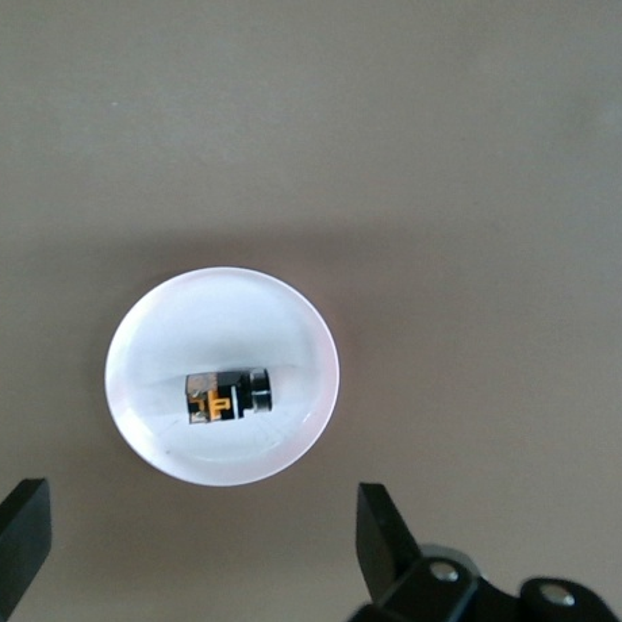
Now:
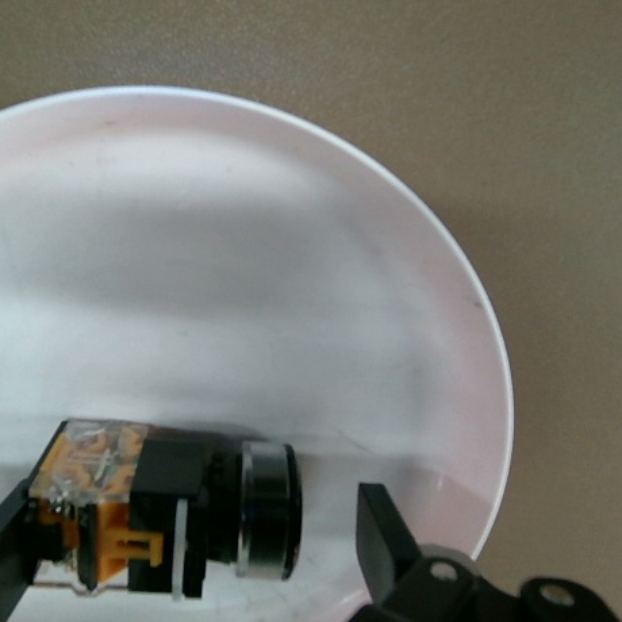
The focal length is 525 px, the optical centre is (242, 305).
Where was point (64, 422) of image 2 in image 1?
[187, 375]
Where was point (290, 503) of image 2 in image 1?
[266, 386]
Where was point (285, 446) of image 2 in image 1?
[264, 369]
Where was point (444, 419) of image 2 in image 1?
[317, 349]
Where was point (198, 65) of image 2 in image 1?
[211, 252]
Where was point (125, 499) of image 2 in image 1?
[215, 389]
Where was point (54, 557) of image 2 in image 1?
[197, 412]
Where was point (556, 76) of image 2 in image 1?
[325, 232]
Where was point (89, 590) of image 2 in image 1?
[209, 421]
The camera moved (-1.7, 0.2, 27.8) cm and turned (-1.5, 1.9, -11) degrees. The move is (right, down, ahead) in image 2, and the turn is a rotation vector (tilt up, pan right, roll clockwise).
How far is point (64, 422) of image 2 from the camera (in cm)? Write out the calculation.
Match in image 1: (187, 375)
Lens distortion: small
With the camera's turn undone = (187, 375) rotated by (1.5, -1.9, 11) degrees = (159, 348)
Shift in x = 159 - 64 = 95 px
Pixels from centre = 159 - 242 = -83 px
Depth = (focal length * move right - pixels from centre * move ahead) / shift = (525 * (-1.7) - (-83) * 27.8) / 95 = (-892.5 - (-2307.4)) / 95 = 1414.9 / 95 = 14.9 cm
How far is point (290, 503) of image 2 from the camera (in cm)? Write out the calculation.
Match in image 1: (266, 386)
Lens distortion: small
With the camera's turn undone = (266, 386) rotated by (1.5, -1.9, 11) degrees = (234, 373)
Shift in y = 373 - 503 = -130 px
Pixels from centre = 373 - 305 = 68 px
Depth = (focal length * move down - pixels from centre * move ahead) / shift = (525 * 0.2 - 68 * 27.8) / (-130) = (105 - 1890.4) / (-130) = -1785.4 / (-130) = 13.7 cm
